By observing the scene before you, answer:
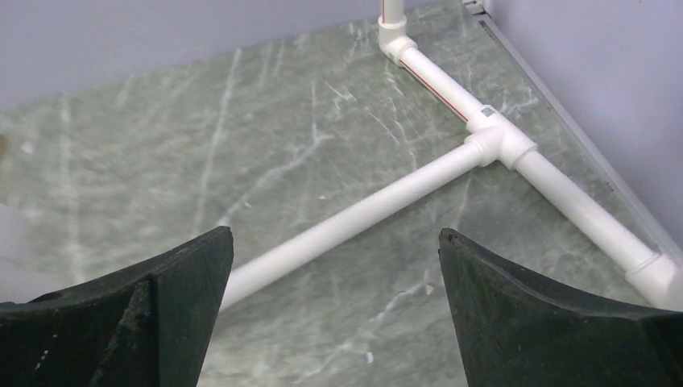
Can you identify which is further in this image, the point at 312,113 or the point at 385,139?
the point at 312,113

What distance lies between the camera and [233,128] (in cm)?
41.2

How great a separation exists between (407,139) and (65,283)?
0.37 meters

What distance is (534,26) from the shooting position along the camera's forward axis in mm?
443

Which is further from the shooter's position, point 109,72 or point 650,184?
point 109,72

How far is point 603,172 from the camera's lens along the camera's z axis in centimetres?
34.8

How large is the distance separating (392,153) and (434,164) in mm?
56

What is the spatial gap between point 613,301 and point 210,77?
1.603 feet

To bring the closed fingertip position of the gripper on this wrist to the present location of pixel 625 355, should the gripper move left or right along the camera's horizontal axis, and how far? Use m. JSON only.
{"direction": "right", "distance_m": 0.047}

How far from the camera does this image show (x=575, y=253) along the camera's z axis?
30.2 cm

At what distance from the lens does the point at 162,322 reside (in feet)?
0.30

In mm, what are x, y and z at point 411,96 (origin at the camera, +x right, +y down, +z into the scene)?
(76, -113, 414)

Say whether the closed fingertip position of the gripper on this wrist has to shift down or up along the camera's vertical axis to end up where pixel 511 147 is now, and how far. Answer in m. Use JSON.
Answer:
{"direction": "up", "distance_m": 0.060}

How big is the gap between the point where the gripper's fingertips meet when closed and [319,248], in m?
0.16

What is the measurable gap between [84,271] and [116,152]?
14.5 cm

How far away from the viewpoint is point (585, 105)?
0.39 meters

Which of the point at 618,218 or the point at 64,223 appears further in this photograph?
the point at 64,223

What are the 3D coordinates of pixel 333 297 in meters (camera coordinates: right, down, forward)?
(-0.012, 0.091, 0.301)

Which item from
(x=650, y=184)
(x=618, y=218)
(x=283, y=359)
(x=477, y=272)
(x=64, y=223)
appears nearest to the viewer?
(x=477, y=272)

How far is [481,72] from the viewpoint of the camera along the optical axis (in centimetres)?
42.5

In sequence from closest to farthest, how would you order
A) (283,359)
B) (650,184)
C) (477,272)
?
(477,272) → (283,359) → (650,184)

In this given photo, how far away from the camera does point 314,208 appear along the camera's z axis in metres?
0.35

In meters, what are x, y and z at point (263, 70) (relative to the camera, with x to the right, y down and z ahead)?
(-0.111, -0.160, 0.460)

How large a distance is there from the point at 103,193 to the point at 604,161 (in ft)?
1.77

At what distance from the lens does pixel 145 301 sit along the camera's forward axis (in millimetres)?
86

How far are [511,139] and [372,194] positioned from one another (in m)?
0.14

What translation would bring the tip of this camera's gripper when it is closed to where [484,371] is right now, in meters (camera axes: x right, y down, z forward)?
(0.045, 0.033, -0.050)
